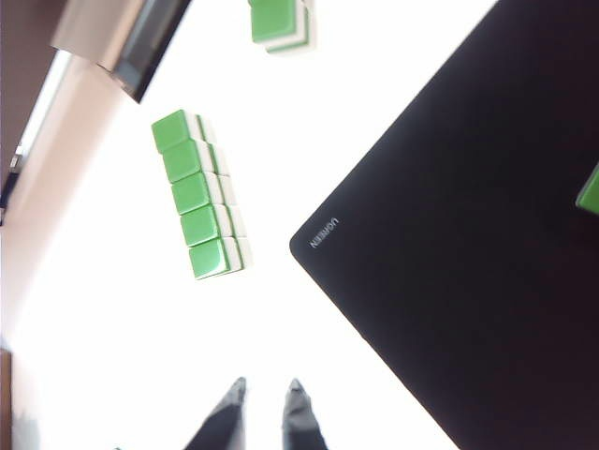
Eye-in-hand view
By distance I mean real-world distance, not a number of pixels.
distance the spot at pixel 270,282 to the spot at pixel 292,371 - 8.9 centimetres
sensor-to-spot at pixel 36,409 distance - 61.0 centimetres
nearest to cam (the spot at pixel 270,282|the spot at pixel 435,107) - The spot at pixel 435,107
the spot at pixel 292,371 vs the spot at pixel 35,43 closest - The spot at pixel 292,371
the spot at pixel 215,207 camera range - 40.1 centimetres
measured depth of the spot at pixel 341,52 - 38.1 centimetres
